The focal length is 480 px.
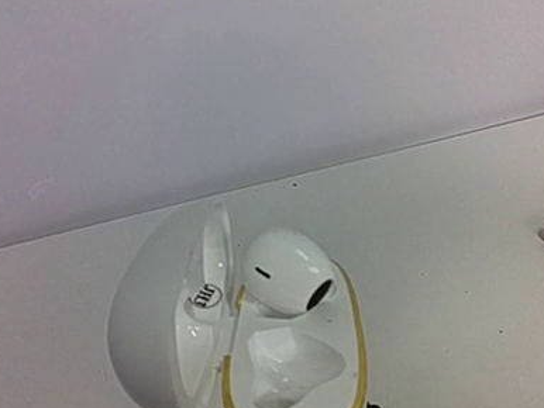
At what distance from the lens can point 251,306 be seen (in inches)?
3.16

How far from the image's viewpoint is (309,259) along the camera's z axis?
86 millimetres

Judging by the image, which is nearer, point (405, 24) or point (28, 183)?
point (28, 183)

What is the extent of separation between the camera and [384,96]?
2.247 feet

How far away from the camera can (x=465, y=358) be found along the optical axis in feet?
1.226

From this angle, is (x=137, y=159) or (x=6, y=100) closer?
(x=6, y=100)

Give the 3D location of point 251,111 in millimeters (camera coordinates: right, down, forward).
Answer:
(-27, -121, 625)

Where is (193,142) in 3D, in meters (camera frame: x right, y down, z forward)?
(-0.102, -0.079, 0.618)

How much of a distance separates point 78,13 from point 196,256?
0.507 metres

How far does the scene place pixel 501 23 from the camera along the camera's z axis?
695 millimetres

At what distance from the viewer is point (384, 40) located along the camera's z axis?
638 mm

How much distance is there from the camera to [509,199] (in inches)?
22.46

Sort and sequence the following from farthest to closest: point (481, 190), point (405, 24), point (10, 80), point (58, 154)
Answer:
point (405, 24), point (481, 190), point (58, 154), point (10, 80)

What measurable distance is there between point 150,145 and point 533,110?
2.331ft

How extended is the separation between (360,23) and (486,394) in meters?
0.488

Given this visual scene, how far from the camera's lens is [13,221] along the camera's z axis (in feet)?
1.899

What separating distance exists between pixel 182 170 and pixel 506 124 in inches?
21.97

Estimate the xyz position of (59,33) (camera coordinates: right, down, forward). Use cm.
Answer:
(-24.5, -19.2, 48.9)

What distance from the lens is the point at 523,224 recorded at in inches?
20.60

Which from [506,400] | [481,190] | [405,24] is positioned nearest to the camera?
[506,400]

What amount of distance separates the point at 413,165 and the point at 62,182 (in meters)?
0.484

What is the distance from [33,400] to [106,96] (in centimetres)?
35.2

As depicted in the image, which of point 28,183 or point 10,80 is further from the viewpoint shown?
point 28,183
